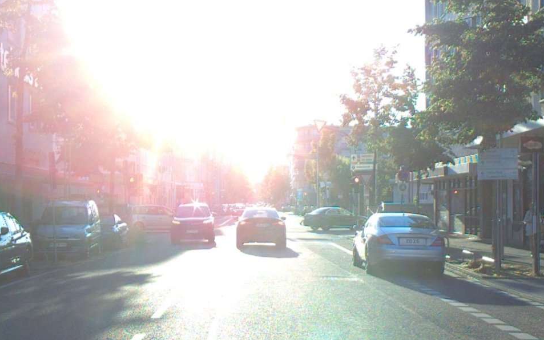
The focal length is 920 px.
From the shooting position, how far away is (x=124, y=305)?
13.5m

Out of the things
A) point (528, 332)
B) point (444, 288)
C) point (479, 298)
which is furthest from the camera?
point (444, 288)

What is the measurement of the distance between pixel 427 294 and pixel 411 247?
184 inches

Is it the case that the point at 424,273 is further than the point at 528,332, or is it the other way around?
the point at 424,273

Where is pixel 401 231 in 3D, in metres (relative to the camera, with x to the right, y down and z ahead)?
(2.95, 1.34, 20.95)

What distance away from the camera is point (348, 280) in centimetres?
1834

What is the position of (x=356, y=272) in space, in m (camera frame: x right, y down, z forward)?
(1.94, 2.25, 21.19)

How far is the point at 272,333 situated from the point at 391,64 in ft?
118

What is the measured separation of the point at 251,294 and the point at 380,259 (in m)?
6.57

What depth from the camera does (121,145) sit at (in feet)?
133

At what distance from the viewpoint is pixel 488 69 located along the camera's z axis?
886 inches

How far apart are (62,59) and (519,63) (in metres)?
11.3

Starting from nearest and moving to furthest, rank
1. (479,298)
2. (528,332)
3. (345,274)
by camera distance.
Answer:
(528,332) → (479,298) → (345,274)

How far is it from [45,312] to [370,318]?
461cm

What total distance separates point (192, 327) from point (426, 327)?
9.64ft

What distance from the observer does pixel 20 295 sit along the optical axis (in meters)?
15.5

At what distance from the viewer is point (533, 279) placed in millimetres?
20277

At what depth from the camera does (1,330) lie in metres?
11.4

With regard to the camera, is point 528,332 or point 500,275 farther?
point 500,275

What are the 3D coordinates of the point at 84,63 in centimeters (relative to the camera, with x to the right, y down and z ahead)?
(-514, -278, 2530)

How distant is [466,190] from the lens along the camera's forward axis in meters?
44.6

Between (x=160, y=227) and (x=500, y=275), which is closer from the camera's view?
(x=500, y=275)

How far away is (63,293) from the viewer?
15.6 m
